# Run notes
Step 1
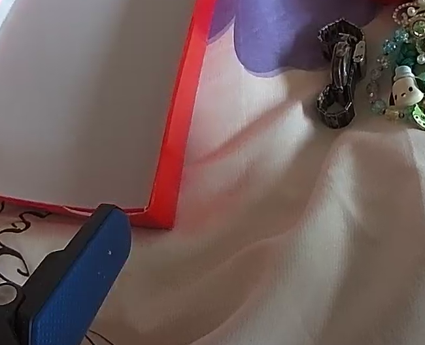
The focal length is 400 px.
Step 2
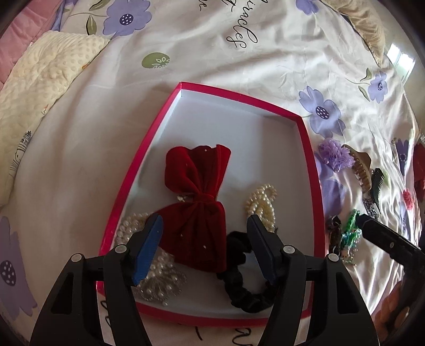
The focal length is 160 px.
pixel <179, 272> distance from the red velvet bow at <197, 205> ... 63 mm
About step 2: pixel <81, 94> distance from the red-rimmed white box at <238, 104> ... 270 mm
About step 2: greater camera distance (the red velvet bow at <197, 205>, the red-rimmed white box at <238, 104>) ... the red-rimmed white box
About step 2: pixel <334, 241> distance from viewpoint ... 172 mm
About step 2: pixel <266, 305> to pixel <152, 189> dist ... 160 mm
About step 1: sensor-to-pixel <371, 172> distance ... 160 mm
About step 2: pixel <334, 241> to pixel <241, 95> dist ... 266 mm
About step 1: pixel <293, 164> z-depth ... 187 mm
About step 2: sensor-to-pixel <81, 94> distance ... 195 mm
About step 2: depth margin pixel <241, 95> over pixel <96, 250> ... 113 mm
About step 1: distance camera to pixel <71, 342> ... 83 mm
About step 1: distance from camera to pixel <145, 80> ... 228 mm
